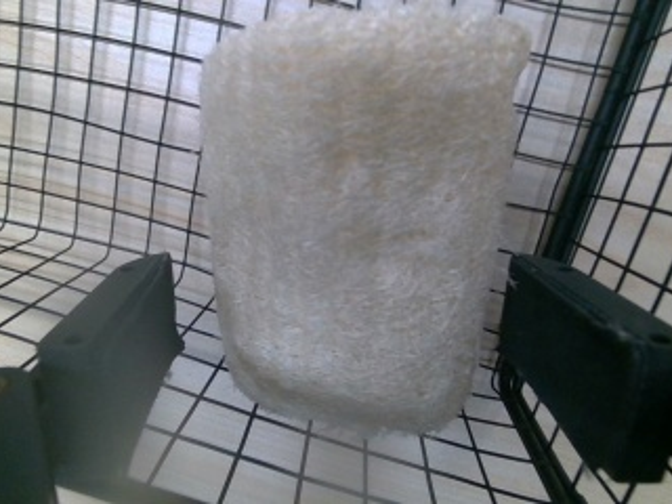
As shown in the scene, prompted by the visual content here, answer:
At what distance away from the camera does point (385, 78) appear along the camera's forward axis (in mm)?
70

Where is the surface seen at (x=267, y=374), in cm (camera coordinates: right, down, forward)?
(-1.4, 2.4, 8.9)

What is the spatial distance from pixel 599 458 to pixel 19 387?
85 mm

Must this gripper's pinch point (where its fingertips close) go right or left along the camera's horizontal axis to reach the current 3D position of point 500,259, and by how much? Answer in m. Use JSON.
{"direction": "right", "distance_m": 0.049}

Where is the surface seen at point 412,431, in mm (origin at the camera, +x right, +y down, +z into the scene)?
(15, 35, 91)

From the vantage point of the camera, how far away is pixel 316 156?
0.245ft

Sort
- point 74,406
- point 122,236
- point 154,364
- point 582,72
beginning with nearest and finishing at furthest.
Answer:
point 74,406, point 154,364, point 582,72, point 122,236

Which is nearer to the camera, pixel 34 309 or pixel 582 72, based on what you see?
pixel 582 72

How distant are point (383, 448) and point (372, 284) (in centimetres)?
9.8

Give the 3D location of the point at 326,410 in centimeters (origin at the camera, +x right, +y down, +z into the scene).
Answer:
(-0.2, 3.1, 8.9)

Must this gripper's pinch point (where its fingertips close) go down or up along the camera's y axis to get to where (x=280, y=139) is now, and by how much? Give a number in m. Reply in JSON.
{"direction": "up", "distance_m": 0.025}

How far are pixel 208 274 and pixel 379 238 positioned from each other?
0.086m

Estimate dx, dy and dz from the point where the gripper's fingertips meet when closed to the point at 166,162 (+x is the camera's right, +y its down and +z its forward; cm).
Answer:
(-5.3, -3.5, 2.9)

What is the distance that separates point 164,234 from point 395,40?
0.106 meters

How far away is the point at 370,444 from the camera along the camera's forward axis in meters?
0.158

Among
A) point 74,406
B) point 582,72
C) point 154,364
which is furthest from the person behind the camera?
point 582,72

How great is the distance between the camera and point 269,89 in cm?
7.2

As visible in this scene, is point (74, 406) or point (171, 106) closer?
point (74, 406)

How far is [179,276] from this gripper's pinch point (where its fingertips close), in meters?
0.064

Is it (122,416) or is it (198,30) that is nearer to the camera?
(122,416)

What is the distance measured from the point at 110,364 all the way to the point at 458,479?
10.9cm

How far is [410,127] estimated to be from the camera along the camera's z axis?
7.4cm

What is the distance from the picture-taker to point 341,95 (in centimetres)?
7.1

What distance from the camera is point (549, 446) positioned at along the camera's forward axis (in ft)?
0.377

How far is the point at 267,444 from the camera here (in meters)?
0.161

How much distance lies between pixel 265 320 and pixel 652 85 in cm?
11.8

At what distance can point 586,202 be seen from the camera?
0.132 meters
